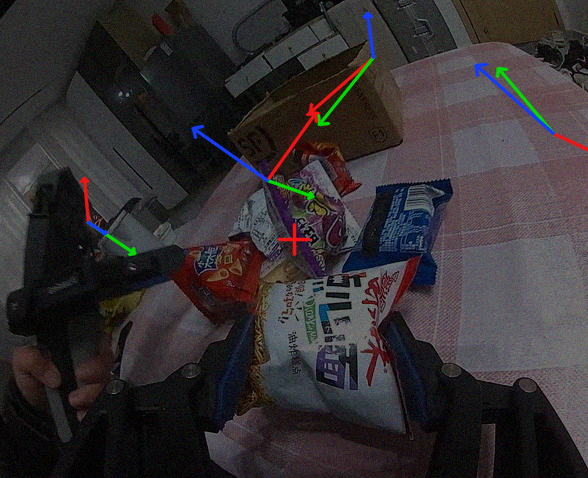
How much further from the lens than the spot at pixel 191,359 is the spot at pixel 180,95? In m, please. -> 1.805 metres
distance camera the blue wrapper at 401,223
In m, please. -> 0.153 metres
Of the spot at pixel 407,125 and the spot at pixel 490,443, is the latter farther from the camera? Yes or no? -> no
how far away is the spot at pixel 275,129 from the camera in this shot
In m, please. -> 0.307 metres
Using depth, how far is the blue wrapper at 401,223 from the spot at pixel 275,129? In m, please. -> 0.213 metres
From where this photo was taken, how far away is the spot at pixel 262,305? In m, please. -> 0.113 metres
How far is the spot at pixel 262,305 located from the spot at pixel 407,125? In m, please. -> 0.285 metres
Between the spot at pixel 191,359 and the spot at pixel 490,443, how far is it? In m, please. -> 0.256 metres
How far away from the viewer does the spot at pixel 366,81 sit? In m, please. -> 0.225 metres
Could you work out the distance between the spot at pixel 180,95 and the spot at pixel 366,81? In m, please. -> 2.398 metres
